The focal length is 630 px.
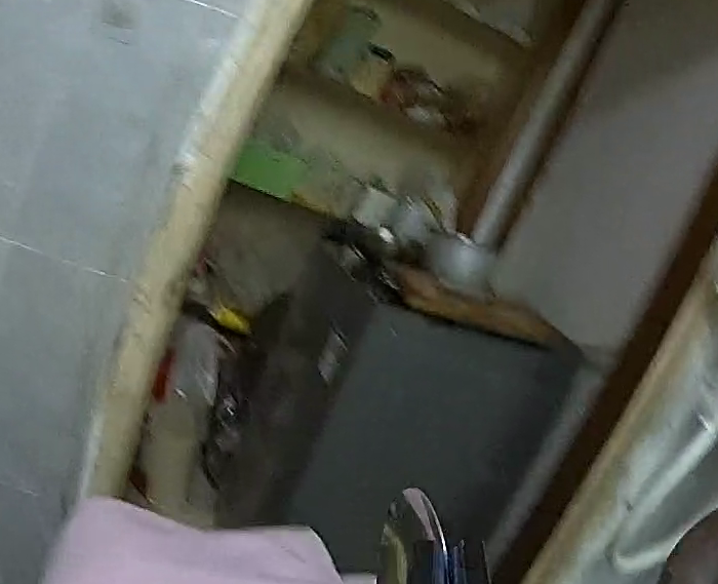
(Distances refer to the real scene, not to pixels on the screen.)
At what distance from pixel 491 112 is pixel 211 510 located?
152.5cm

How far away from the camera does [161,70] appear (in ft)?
1.982

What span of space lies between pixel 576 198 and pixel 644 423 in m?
0.875

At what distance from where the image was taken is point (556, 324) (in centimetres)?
144.9

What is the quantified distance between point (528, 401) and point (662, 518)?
420 mm

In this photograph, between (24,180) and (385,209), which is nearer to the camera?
(24,180)

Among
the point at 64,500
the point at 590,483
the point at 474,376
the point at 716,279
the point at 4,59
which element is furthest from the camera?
the point at 474,376

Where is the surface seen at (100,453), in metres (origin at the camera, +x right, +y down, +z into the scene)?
(-0.320, 0.182, 0.705)

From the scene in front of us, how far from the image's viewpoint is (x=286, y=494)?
47.73 inches

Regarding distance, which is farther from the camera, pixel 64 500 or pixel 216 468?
pixel 216 468

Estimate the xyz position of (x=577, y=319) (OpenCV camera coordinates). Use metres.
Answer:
(0.496, 0.056, 1.377)

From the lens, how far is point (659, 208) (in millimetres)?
1241

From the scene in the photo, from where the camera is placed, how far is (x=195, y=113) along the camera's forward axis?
62.7 centimetres

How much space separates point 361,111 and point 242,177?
469 mm

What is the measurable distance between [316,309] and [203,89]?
31.90 inches

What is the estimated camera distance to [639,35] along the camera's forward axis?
5.135ft

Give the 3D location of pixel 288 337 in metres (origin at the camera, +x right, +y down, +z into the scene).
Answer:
(-0.170, 0.107, 1.523)

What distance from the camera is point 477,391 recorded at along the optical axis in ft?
3.941

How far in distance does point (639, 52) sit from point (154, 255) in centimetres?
144.9

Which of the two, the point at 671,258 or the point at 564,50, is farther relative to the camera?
the point at 564,50

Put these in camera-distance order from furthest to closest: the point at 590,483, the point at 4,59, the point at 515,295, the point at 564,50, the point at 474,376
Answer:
the point at 564,50, the point at 515,295, the point at 474,376, the point at 590,483, the point at 4,59

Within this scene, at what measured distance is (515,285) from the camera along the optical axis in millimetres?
1726

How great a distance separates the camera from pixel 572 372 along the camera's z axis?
125.6 centimetres
